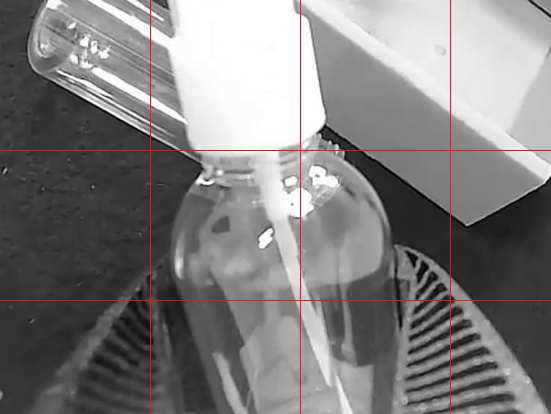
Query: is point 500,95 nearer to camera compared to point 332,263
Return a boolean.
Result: False
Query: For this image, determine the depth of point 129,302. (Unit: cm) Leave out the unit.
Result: 10.9
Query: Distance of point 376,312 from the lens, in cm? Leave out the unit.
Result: 9.9
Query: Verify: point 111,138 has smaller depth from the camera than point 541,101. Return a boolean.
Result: True
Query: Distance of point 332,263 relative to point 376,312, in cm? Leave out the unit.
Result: 1.3
